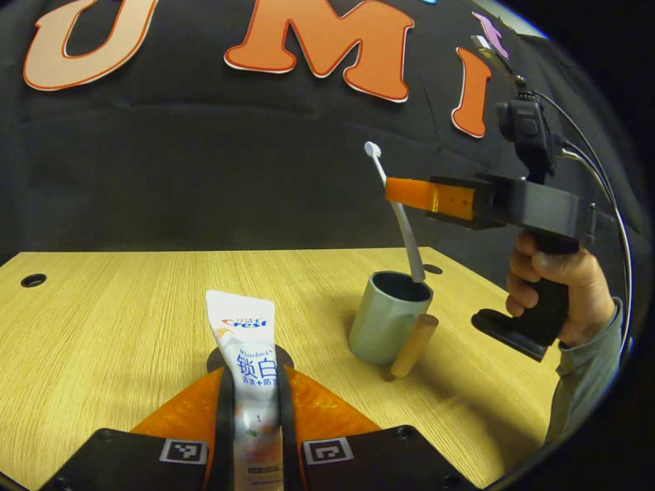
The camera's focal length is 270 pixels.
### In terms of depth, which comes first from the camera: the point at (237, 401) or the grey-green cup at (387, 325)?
the point at (237, 401)

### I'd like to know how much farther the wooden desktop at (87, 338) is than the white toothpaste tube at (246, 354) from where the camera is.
approx. 76 millimetres

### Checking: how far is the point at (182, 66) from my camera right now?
approx. 287 millimetres

